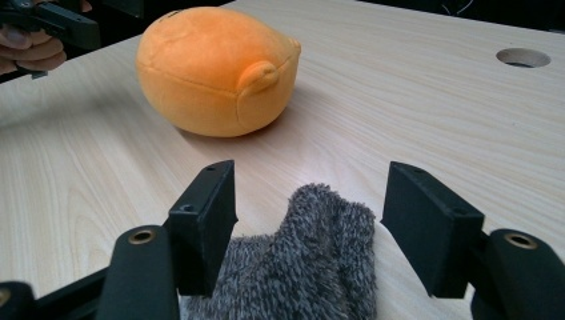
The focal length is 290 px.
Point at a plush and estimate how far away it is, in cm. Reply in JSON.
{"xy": [213, 70], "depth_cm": 21.5}
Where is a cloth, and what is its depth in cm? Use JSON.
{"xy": [320, 254], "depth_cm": 12.7}
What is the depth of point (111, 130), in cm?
32.1
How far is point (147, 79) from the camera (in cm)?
23.6
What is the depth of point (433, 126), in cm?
25.7
